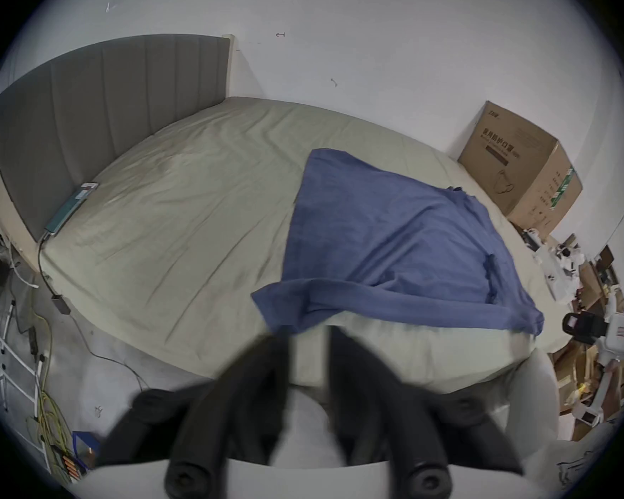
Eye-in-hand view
Query: What depth would a depth sensor at the camera report for the spot at pixel column 314, row 361?
Result: 0.191m
Query: Is it the spot at pixel column 230, row 340 or the spot at pixel column 278, row 195 that's closer to the camera?
Result: The spot at pixel column 230, row 340
Query: Is the spot at pixel column 428, row 212 located more distant from the camera compared to the spot at pixel column 145, row 333? Return a boolean.
Result: True
Query: How much is the distance from the spot at pixel column 278, row 195 to the spot at pixel column 452, row 115?
Result: 1.252m
Query: Answer this for the image: the spot at pixel column 429, row 232 closer to the camera than the spot at pixel column 452, row 115? Return a boolean.
Result: True
Query: I'm wondering how far the spot at pixel column 314, row 361 is from the spot at pixel column 429, row 232.
Result: 0.339m
